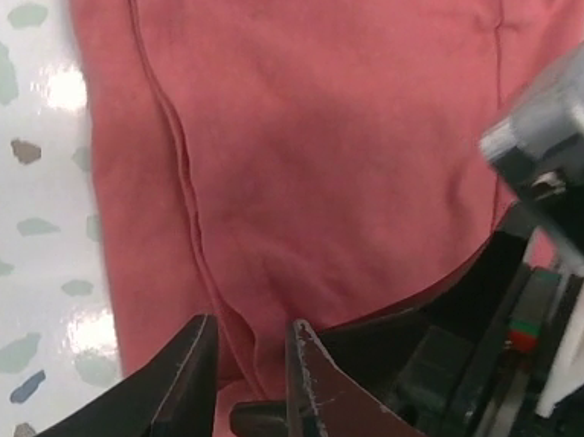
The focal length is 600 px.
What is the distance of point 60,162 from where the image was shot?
0.226 metres

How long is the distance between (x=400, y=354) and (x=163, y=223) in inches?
4.13

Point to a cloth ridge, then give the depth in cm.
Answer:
(185, 189), 23.9 cm

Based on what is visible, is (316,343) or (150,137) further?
(150,137)

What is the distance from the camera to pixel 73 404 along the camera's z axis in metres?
0.240

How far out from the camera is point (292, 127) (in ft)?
0.821

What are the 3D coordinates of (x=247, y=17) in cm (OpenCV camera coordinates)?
(-1.8, -8.0, 23.7)

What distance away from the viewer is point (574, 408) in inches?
6.14

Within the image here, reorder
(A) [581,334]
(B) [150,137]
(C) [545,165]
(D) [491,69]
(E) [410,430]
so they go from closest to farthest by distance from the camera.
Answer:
(E) [410,430] < (C) [545,165] < (A) [581,334] < (B) [150,137] < (D) [491,69]

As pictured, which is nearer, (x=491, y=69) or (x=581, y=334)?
(x=581, y=334)

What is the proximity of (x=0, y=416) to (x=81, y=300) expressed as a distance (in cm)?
5.5

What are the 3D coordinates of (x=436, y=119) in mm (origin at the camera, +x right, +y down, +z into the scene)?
(67, -45, 276)

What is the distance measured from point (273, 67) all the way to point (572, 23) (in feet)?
0.516

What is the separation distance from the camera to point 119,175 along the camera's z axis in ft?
0.748

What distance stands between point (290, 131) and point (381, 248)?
0.070m

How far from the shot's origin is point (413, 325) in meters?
0.202

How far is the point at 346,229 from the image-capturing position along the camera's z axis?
26.8 centimetres

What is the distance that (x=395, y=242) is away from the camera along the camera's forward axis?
277 millimetres
